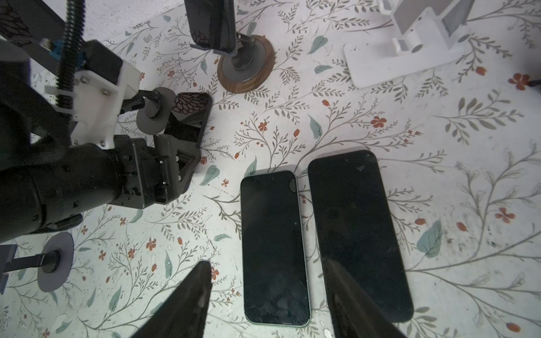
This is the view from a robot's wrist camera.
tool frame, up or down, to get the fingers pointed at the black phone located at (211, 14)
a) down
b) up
b
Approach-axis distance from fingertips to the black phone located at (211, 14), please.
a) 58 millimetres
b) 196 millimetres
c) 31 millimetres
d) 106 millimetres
b
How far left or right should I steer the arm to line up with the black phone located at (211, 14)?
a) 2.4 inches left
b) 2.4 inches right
a
